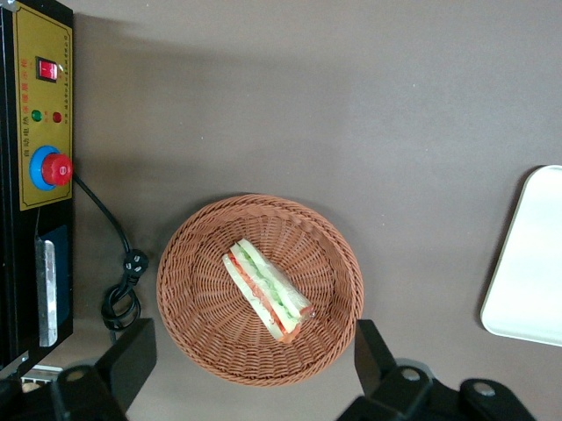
what's the gap in depth from the red button seen at x=44, y=167 to the cream tray seen at x=531, y=263 About 7.5 cm.
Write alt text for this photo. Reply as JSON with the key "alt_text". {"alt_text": "Overhead view of a sandwich in a round woven basket on a grey surface, with a control box and black cable on the left and a white tray on the right."}
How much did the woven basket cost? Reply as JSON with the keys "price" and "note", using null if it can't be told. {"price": null, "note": "The photo doesn't show what the basket cost."}
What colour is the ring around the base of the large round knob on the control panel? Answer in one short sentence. The ring is blue.
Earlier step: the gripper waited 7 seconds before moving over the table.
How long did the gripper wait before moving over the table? 7 seconds
